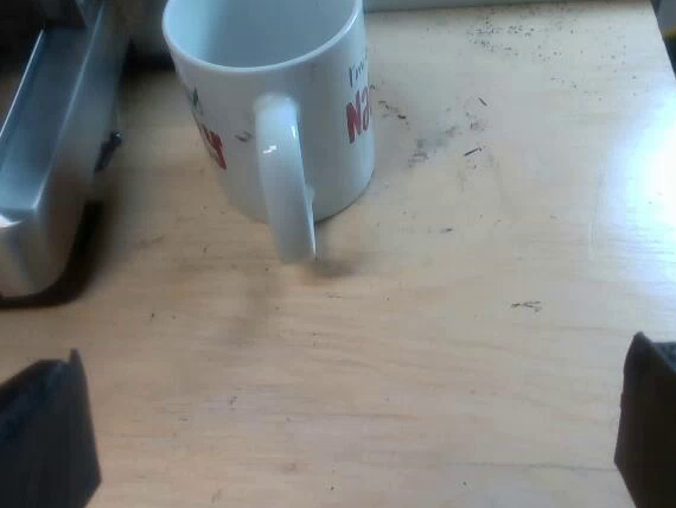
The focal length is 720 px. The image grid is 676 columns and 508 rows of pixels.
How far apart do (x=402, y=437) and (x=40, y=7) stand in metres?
0.264

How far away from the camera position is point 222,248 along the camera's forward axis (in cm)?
34.5

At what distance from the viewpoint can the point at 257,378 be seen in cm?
30.3

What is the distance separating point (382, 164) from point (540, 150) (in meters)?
0.078

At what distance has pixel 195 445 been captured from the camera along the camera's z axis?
0.289m

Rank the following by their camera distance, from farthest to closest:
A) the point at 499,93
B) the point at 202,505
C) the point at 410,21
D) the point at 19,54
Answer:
1. the point at 410,21
2. the point at 499,93
3. the point at 19,54
4. the point at 202,505

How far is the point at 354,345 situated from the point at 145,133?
18.0cm

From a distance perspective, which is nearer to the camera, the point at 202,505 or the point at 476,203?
the point at 202,505

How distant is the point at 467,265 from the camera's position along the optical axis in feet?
1.057

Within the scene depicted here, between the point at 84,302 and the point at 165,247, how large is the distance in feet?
0.144

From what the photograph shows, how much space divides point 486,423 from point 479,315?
1.91 inches

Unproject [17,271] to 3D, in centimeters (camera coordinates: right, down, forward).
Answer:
(-13.5, 0.7, 31.0)

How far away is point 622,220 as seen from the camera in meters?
0.326

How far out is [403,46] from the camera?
418 mm

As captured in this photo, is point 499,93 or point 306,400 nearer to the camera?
point 306,400

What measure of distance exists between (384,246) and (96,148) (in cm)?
14.9

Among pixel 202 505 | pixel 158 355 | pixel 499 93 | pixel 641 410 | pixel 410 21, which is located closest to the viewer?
pixel 641 410

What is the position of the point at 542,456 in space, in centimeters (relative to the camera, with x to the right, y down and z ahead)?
(7.6, 7.5, 26.8)

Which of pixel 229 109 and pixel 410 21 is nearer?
pixel 229 109

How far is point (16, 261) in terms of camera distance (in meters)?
0.306

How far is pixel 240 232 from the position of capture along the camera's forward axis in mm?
350

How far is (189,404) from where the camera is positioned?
0.300 m

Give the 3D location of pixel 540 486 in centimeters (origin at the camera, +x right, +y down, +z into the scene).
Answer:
(7.3, 8.4, 26.1)
